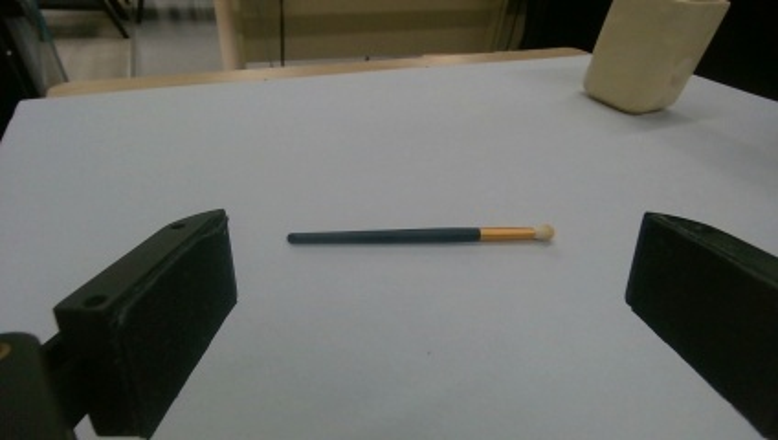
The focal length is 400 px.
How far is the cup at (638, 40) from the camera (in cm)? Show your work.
Physical size: about 10.0 cm
Edge pixels: (604, 26), (695, 65)
Apparent size = sqrt((695 - 604)^2 + (65 - 26)^2) = 99 px
Distance = focal length * physical size / apparent size = 400 * 10.0 / 99 = 40.4 cm
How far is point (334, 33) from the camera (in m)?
1.58
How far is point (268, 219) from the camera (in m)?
0.24
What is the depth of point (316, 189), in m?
0.27
